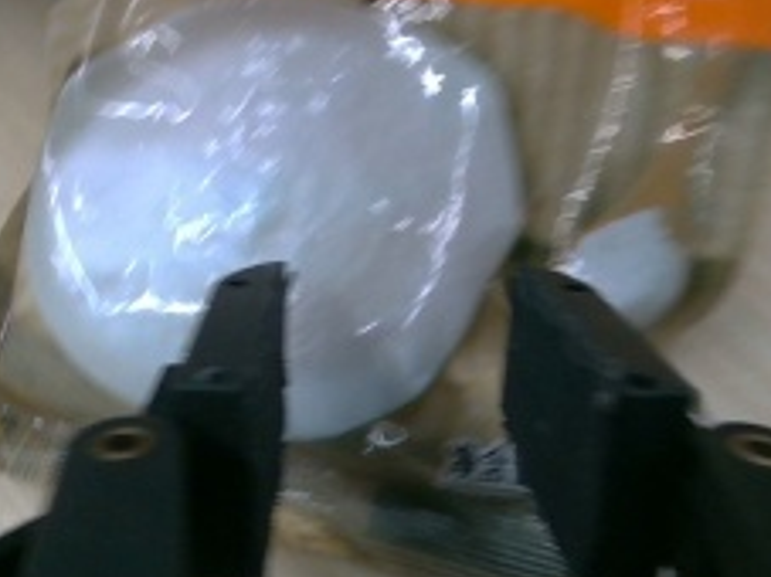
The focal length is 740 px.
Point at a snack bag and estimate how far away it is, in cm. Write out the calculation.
Location: (422, 69)
Edges: (51, 70), (741, 250)
Size in pixels = sqrt((741 - 51)**2 + (250 - 70)**2) = 713 px
Actual size ~ 14.0 cm
Distance = focal length * actual size / size in pixels = 740 * 14.0 / 713 = 14.5 cm
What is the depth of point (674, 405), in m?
0.069
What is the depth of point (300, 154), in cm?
13.7
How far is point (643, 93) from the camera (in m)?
0.140
